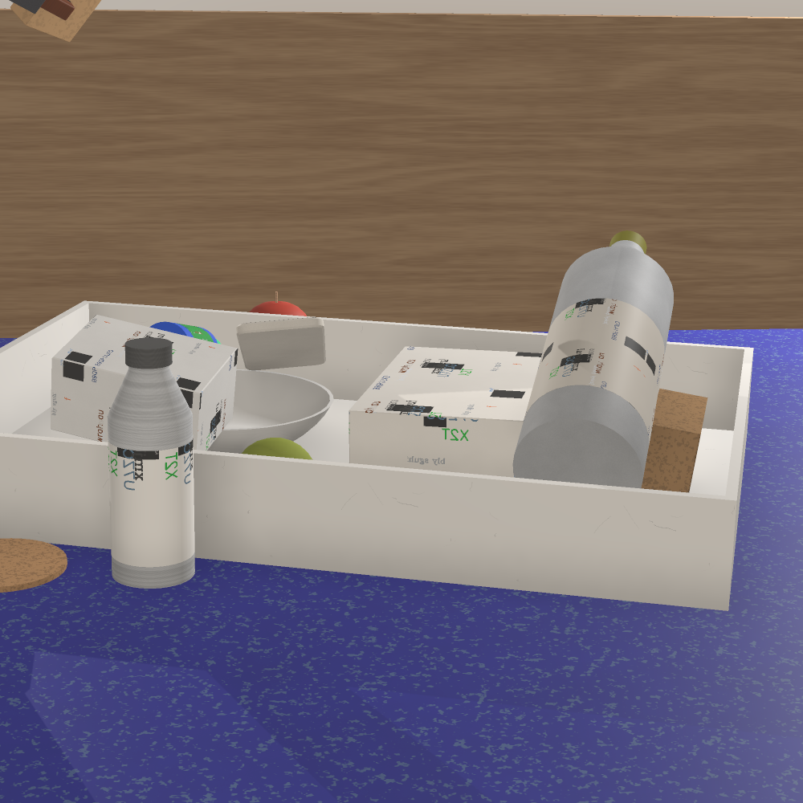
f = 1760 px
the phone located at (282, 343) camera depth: 4.7 ft
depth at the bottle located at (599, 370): 4.0 ft
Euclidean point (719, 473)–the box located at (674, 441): 0.5 ft
